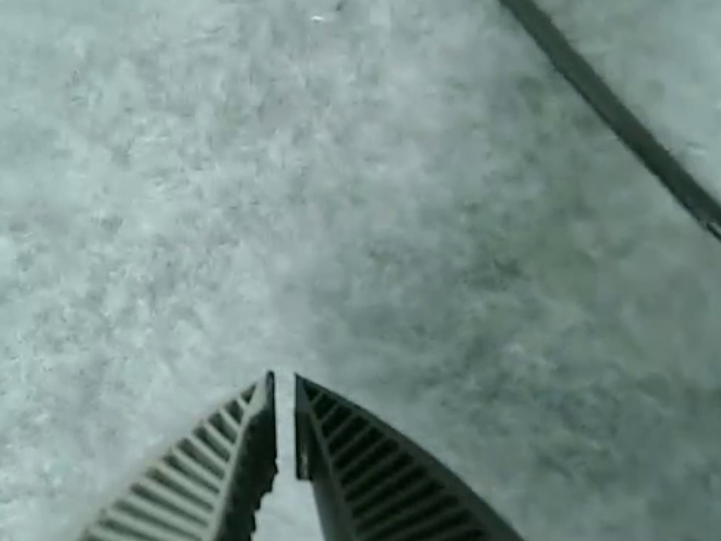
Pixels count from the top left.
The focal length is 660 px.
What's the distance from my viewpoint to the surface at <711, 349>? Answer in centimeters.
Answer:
14.0
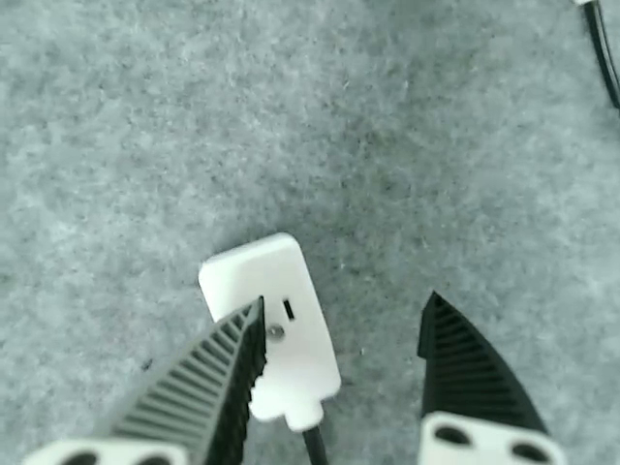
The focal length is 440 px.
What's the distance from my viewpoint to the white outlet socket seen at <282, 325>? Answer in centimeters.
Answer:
12.5
